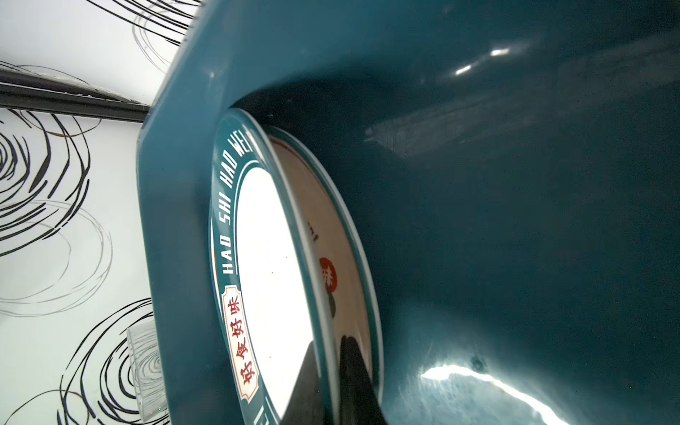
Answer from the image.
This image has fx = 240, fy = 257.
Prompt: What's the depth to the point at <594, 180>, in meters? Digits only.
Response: 0.070

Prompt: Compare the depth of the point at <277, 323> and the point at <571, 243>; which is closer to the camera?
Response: point at <571, 243>

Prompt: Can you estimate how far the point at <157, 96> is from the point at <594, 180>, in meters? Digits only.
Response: 0.189

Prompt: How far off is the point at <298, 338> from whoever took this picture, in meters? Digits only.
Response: 0.137

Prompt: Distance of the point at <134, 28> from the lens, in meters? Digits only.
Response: 0.333

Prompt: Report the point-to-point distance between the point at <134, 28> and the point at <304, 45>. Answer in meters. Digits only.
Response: 0.424

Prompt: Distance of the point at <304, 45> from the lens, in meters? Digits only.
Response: 0.083

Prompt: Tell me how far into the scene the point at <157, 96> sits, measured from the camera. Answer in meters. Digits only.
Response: 0.130

